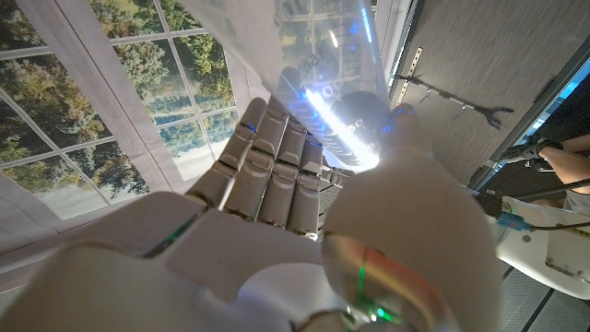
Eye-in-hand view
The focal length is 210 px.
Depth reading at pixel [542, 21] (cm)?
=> 110.1 centimetres.
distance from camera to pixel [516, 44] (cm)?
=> 120.9 centimetres.
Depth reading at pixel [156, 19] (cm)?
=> 45.4 centimetres.
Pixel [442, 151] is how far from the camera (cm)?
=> 177.1 centimetres.
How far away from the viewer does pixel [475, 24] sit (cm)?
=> 135.8 centimetres.
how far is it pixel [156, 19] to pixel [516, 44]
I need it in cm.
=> 180.3 centimetres.
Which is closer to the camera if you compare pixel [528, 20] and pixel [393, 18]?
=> Pixel [393, 18].
